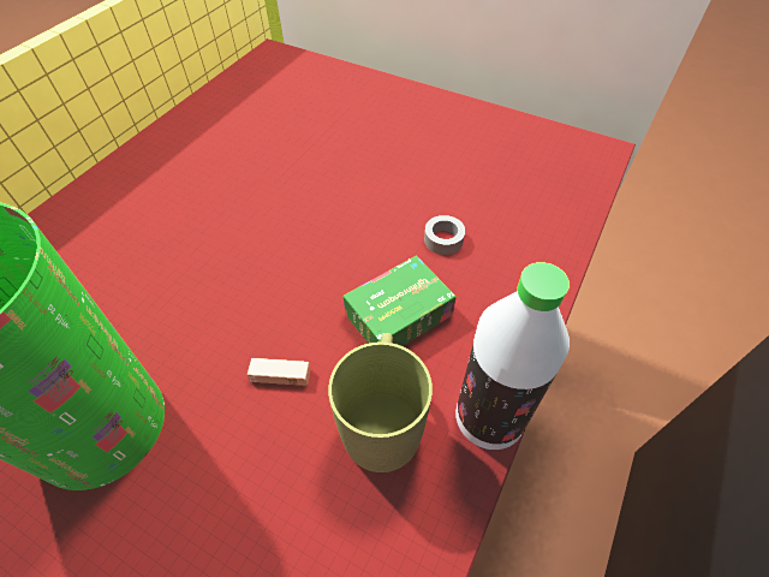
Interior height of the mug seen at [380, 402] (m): 0.093
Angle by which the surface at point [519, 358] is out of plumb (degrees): 26
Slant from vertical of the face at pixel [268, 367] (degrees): 90
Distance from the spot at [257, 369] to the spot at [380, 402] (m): 0.128
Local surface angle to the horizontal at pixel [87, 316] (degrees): 89
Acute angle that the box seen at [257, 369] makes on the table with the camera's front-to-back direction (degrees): 85
